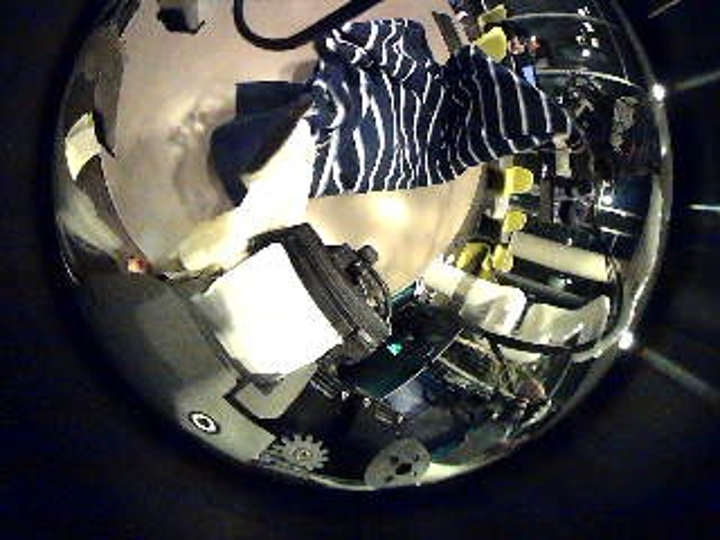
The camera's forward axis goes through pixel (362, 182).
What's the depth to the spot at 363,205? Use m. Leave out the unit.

0.248

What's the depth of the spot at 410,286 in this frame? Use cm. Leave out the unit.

46.8

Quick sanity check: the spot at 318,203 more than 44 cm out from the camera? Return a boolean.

false

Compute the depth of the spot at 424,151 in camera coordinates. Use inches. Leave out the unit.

10.7

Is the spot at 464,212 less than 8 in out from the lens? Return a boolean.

false

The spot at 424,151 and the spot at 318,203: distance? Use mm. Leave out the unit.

187

